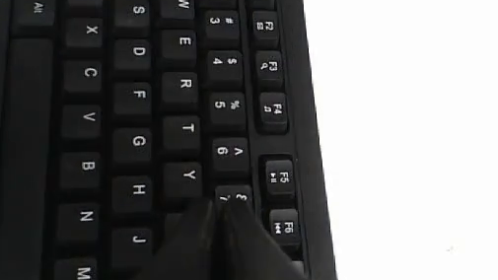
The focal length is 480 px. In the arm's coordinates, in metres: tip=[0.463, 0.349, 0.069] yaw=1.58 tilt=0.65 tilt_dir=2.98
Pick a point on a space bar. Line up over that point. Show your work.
Space bar: pixel (19, 219)
Going straight down, the gripper lands at: (191, 260)
Error right in the picture ≈ -0.062 m
Error up in the picture ≈ 0.014 m
Picture right, in the arm's axes = (cos(yaw), sin(yaw)) = (cos(1.58), sin(1.58)) = (-0.009, 1.000)
Picture up, in the arm's axes = (-sin(yaw), cos(yaw)) = (-1.000, -0.009)
Move = error right * picture right + error up * picture up = -0.062 * (-0.009, 1.000) + 0.014 * (-1.000, -0.009) = (-0.013, -0.062) m
Goal = tip + move = (0.463, 0.349) + (-0.013, -0.062) = (0.450, 0.287) m
Length of the move = sqrt((-0.013)^2 + (-0.062)^2) = 0.063 m
Lined up before the move (within 0.02 m)? 0.063 >= 0.02, so no
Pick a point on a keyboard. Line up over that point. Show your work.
Keyboard: pixel (135, 73)
Going straight down, the gripper lands at: (191, 260)
Error right in the picture ≈ -0.025 m
Error up in the picture ≈ 0.072 m
Picture right, in the arm's axes = (cos(yaw), sin(yaw)) = (cos(1.58), sin(1.58)) = (-0.009, 1.000)
Picture up, in the arm's axes = (-sin(yaw), cos(yaw)) = (-1.000, -0.009)
Move = error right * picture right + error up * picture up = -0.025 * (-0.009, 1.000) + 0.072 * (-1.000, -0.009) = (-0.072, -0.026) m
Goal = tip + move = (0.463, 0.349) + (-0.072, -0.026) = (0.391, 0.323) m
Length of the move = sqrt((-0.072)^2 + (-0.026)^2) = 0.077 m
Lined up before the move (within 0.02 m)? 0.077 >= 0.02, so no
